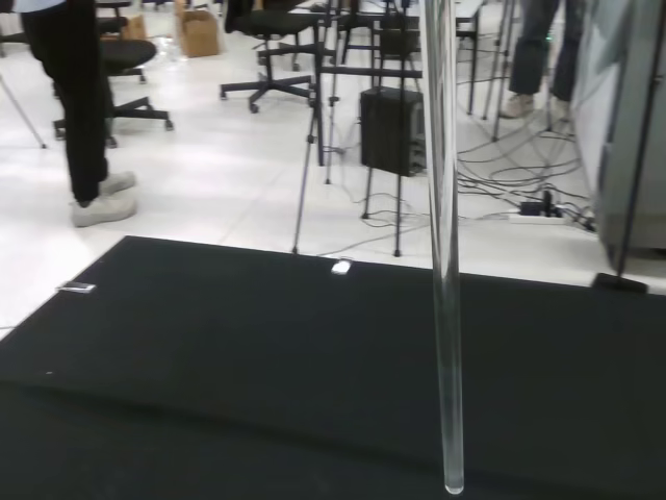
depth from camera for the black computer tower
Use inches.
around 114.5 in
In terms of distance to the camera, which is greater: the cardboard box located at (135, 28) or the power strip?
the cardboard box
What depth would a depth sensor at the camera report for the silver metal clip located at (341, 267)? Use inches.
around 34.6 in
